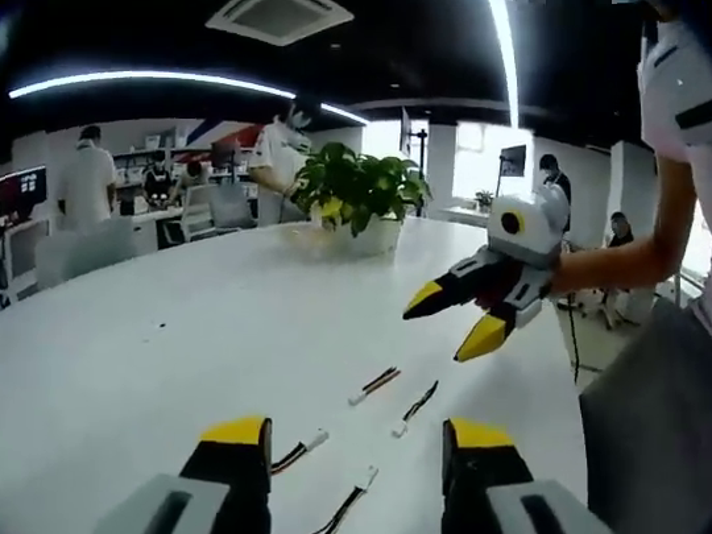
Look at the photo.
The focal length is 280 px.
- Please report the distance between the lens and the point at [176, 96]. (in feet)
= 12.8
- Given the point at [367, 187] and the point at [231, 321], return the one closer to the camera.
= point at [231, 321]
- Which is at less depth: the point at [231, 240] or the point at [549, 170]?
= point at [231, 240]
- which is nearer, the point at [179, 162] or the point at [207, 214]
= point at [207, 214]
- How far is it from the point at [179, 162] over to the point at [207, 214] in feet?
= 11.5
